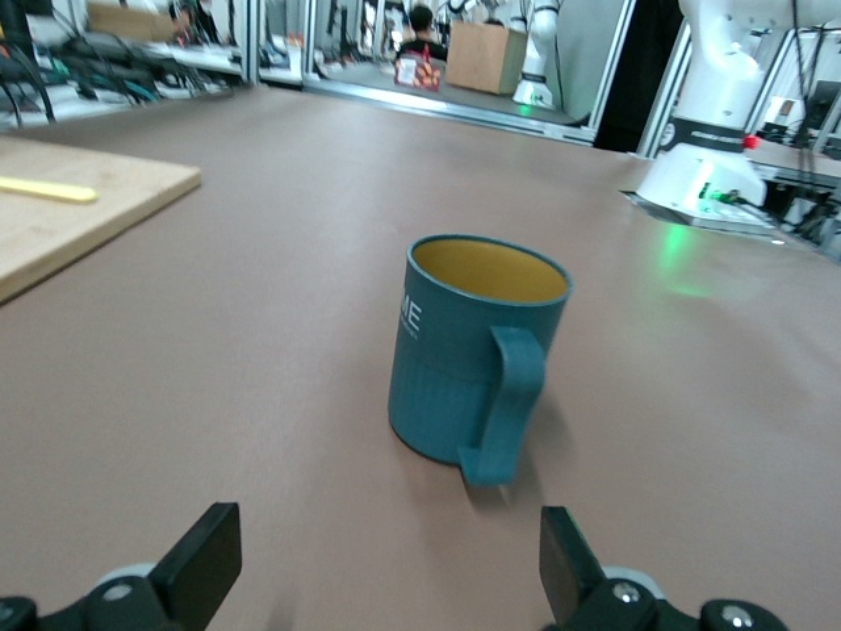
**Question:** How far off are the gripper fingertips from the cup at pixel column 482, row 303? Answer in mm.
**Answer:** It's 91 mm.

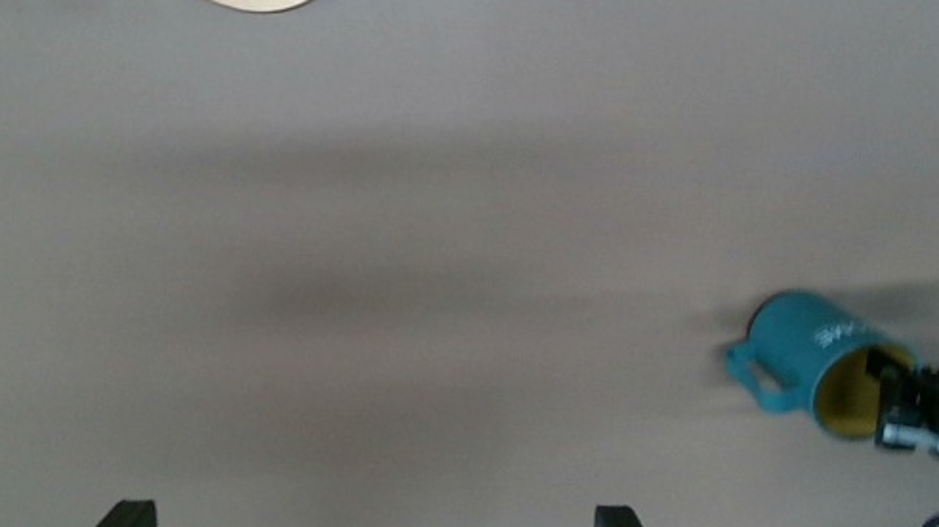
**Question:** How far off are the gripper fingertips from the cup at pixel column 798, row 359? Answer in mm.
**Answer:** It's 447 mm.

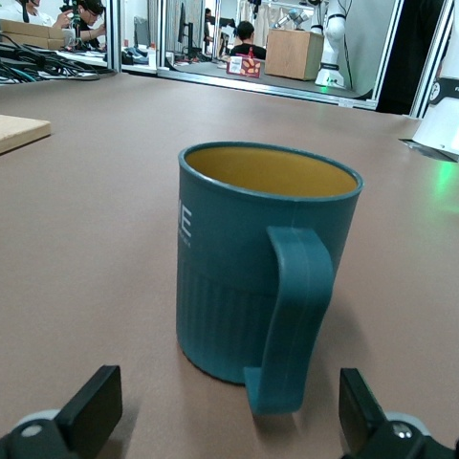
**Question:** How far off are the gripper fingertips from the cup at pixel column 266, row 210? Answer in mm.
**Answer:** It's 80 mm.

